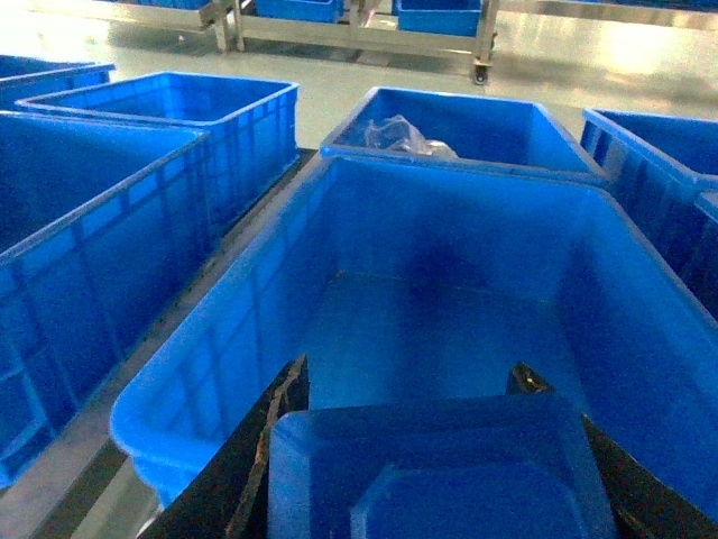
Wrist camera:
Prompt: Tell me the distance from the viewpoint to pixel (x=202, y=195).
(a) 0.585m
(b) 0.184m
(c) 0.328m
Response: (a)

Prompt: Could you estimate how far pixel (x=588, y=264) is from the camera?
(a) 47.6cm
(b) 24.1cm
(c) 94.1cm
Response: (a)

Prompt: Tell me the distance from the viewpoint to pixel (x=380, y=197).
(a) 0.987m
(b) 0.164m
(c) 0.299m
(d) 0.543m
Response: (d)

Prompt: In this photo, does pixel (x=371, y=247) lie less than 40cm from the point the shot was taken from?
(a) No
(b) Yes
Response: (a)

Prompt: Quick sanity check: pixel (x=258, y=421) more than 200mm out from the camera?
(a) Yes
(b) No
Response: (b)

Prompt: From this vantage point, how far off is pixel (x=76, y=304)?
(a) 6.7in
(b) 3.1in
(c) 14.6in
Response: (c)

